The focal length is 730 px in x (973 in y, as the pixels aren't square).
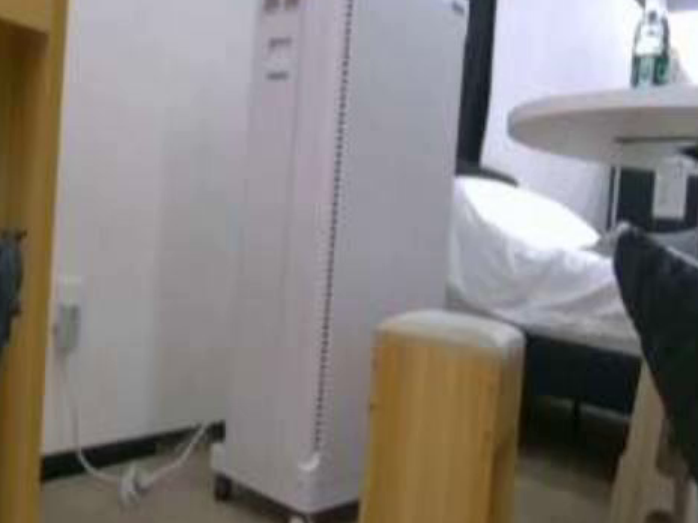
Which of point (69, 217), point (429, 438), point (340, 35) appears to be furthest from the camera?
point (69, 217)

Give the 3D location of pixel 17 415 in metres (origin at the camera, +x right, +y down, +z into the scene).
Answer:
(-0.427, 0.149, 0.897)

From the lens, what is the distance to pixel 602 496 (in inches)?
88.93

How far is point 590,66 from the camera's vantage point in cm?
461.2

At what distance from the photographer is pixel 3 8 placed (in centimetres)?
82.3

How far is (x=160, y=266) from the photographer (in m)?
1.984

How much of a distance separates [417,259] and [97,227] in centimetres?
80.1

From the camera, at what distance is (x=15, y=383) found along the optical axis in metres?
0.892

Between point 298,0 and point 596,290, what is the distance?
4.388 feet

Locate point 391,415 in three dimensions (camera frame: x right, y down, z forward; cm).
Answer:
(7.4, 20.9, 133.8)

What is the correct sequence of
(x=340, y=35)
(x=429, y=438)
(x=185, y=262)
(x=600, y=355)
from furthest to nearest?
(x=600, y=355), (x=185, y=262), (x=340, y=35), (x=429, y=438)

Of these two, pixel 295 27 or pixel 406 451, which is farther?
pixel 295 27

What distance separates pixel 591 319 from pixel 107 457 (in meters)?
1.552

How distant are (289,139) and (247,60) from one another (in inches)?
27.21

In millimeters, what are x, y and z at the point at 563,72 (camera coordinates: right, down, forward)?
(1178, -789, 4226)

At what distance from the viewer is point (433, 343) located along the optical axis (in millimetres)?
1306

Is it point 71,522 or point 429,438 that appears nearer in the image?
point 429,438

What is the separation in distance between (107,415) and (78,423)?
0.090m

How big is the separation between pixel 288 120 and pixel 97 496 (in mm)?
796

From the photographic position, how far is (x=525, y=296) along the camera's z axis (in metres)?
2.586

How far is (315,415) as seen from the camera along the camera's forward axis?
157.1 centimetres

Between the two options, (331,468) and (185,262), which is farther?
(185,262)

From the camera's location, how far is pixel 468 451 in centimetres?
127.8
